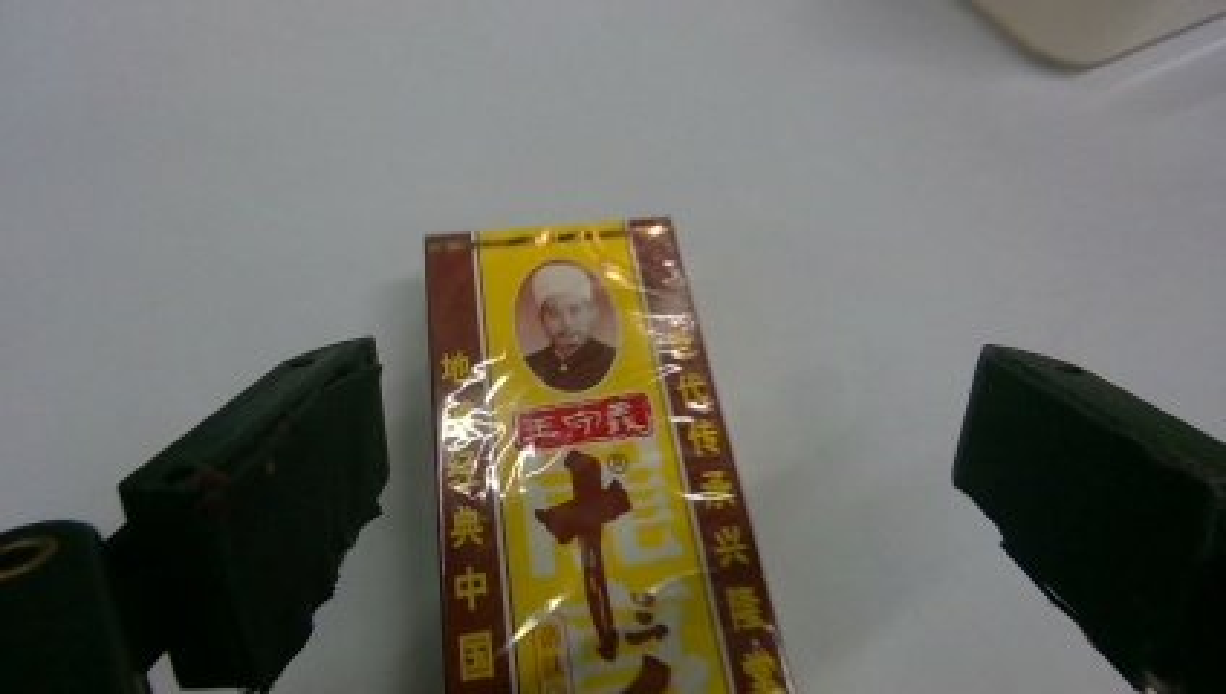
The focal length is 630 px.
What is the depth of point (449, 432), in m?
0.120
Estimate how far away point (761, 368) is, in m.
0.160
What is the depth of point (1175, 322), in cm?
18.0
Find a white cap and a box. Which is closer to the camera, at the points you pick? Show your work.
White cap: pixel (559, 279), depth ≈ 13.9 cm
Box: pixel (605, 600), depth ≈ 10.9 cm
Depths: 10.9 < 13.9
Closer: box
